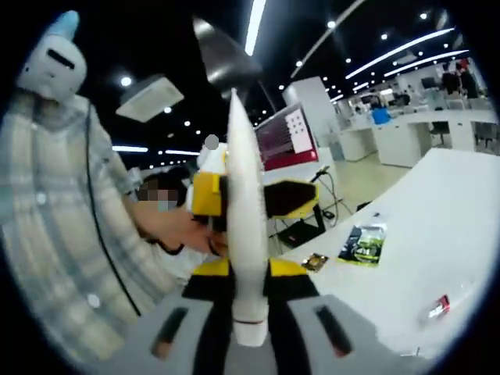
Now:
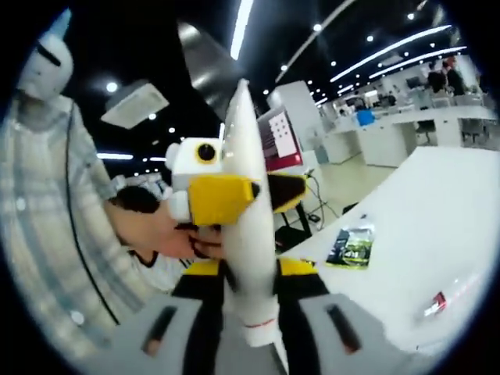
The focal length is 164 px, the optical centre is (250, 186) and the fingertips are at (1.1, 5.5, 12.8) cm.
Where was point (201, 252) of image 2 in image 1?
[215, 249]
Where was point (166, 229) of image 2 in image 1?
[185, 220]
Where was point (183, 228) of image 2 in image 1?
[199, 221]
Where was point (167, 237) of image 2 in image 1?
[186, 228]
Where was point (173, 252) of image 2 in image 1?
[193, 244]
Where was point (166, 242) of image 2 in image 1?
[185, 233]
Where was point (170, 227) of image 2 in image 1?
[188, 219]
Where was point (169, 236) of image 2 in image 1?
[188, 227]
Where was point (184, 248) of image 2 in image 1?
[202, 242]
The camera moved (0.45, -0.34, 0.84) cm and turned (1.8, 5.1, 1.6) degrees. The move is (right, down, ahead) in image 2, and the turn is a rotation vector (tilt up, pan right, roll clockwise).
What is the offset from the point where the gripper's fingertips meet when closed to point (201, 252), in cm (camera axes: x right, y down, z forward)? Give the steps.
Same point in image 1: (215, 249)
Lens distortion: small
Corrected for the turn = (215, 249) rotated by (-1.8, -5.1, -1.6) degrees = (201, 258)
Shift in y = 258 − 252 = 6 px, too small to triangulate
Depth by eye ≈ 18.9 cm
Right of the camera ≈ -6.1 cm
Down from the camera ≈ 8.4 cm
From the fingertips = (right, down, depth) − fingertips = (-6.1, 8.4, 18.9) − (1.1, 5.5, 12.8) = (-7.2, 2.9, 6.1) cm
Between the fingers? no
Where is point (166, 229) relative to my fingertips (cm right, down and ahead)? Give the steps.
Same point in image 1: (185, 220)
Lens distortion: too large to triangulate
Depth by eye ≈ 18.4 cm
Right of the camera ≈ -10.6 cm
Down from the camera ≈ 5.5 cm
From the fingertips = (right, down, depth) − fingertips = (-10.6, 5.5, 18.4) − (1.1, 5.5, 12.8) = (-11.7, 0.0, 5.6) cm
Between the fingers? no
